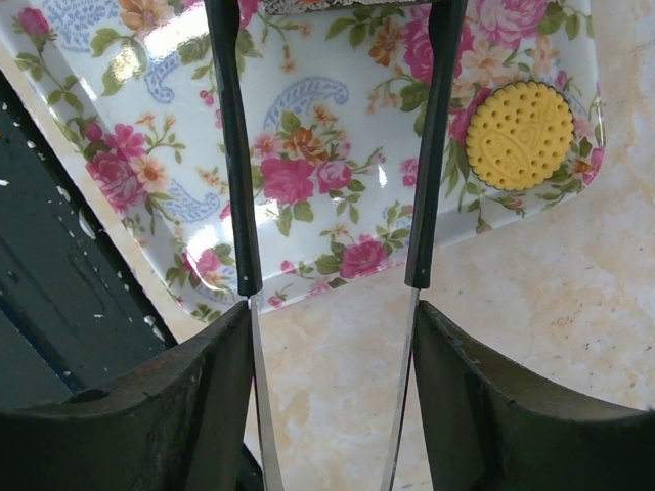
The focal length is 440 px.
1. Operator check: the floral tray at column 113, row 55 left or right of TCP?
left
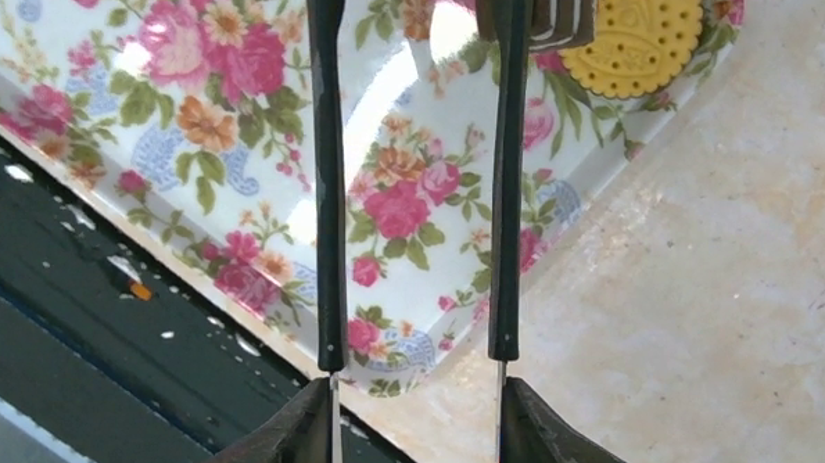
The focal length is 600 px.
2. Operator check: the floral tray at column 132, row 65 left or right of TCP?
left
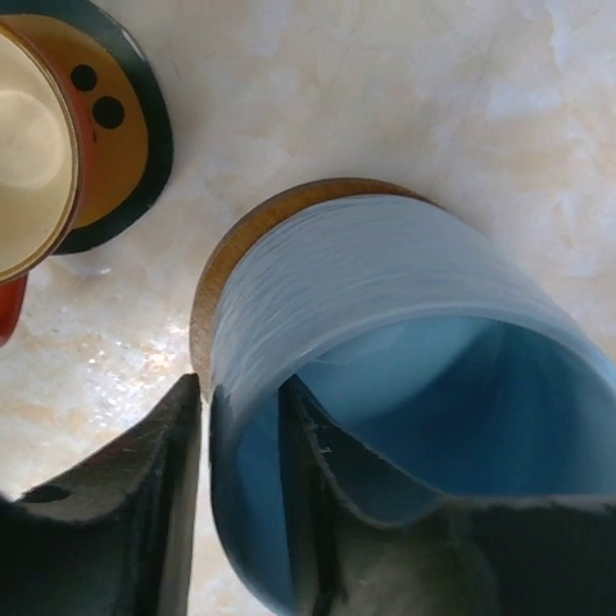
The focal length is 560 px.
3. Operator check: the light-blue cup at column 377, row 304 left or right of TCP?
right
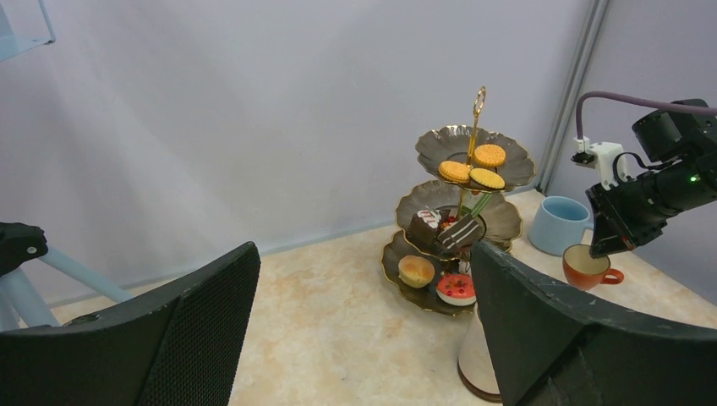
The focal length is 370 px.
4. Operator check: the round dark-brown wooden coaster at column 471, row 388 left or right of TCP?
right
